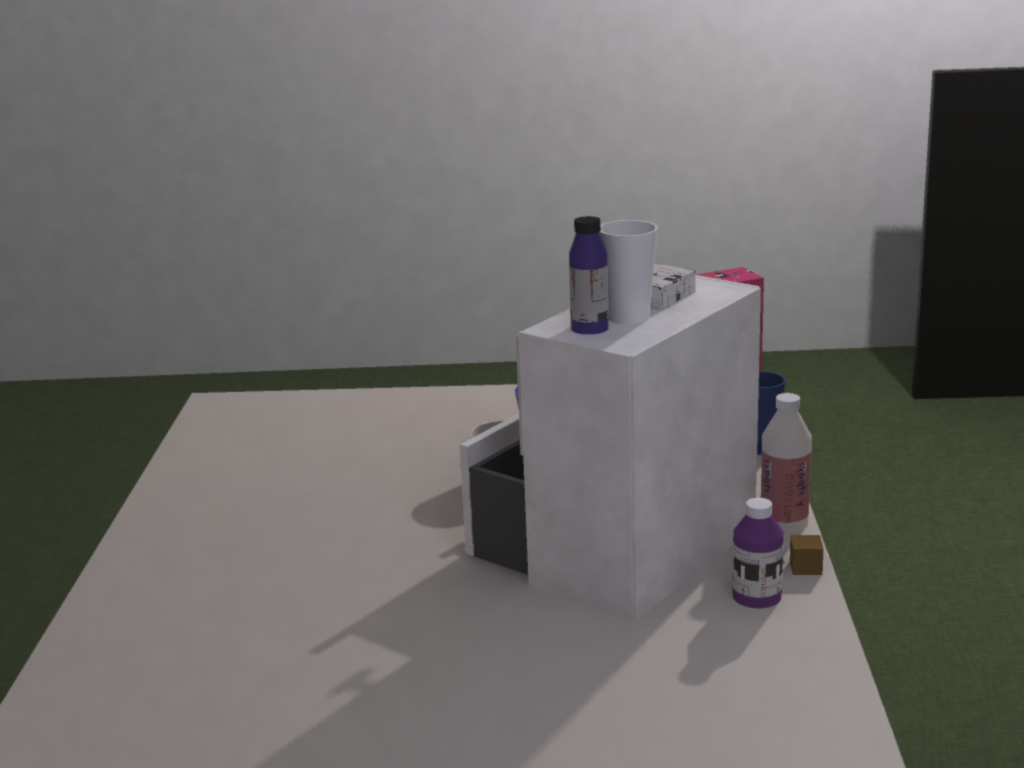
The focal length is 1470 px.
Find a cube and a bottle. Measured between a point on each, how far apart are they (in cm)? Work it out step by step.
Cube: pixel (806, 554), depth ~ 181.0 cm
Bottle: pixel (757, 557), depth ~ 172.6 cm
Difference in the image plane ~ 7.5 cm
Depth difference = 181.0 - 172.6 = 8.4 cm
Straight-line distance = sqrt(difference in the image plane**2 + depth difference**2) = sqrt(7.5**2 + 8.4**2) = 11.3 cm
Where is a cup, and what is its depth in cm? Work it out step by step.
Location: (629, 269)
Opposite edges: (629, 220), (629, 324)
Apparent size = 324 - 220 = 104 px
Real size ~ 12.4 cm
Depth = focal length * real size / apparent size = 1470 * 12.4 / 104 = 175.3 cm
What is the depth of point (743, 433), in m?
1.862
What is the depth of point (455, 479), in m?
2.120
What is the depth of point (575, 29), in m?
4.468
